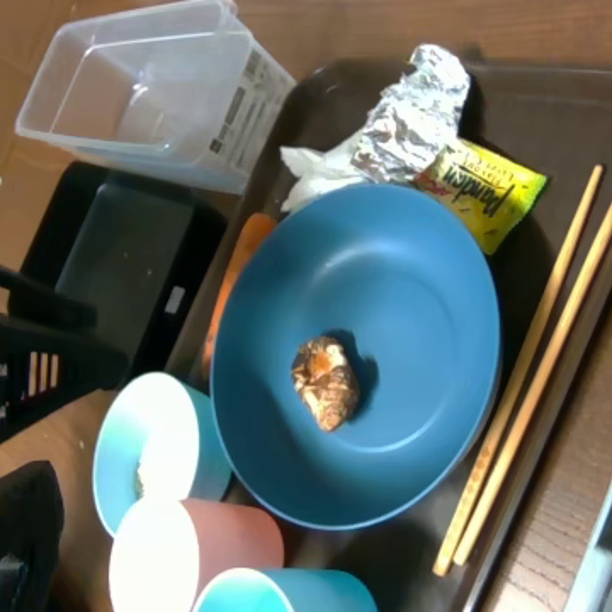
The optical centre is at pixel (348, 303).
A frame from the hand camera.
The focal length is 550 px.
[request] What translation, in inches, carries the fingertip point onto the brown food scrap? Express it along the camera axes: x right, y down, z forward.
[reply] -0.5, 0.6, 9.8
